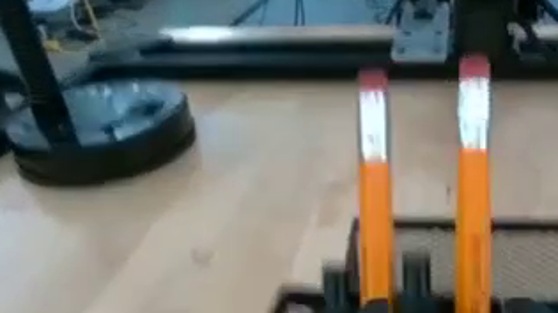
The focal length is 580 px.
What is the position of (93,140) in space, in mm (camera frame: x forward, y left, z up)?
(413, 120, 9)

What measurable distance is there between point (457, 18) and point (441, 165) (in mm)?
184

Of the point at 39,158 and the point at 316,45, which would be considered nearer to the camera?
the point at 39,158

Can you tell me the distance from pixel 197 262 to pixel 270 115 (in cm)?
19.2

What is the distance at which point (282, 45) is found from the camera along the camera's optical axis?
599mm

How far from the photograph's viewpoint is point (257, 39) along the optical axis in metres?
0.62

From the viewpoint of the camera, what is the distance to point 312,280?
29.1 cm

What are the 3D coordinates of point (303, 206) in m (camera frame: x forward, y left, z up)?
(0.355, -0.016, -0.031)

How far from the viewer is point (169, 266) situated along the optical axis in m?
0.32

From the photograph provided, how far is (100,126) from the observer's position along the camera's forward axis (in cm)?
43.2

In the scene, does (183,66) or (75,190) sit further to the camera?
(183,66)

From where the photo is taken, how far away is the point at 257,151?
428 mm

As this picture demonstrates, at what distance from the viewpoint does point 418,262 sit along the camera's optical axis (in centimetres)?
11.6

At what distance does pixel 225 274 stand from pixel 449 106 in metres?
0.24

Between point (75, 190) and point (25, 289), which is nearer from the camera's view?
point (25, 289)

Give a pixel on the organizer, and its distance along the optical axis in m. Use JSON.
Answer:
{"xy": [532, 269], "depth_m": 0.222}

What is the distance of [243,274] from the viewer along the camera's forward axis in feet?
0.99

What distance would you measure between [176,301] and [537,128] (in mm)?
282
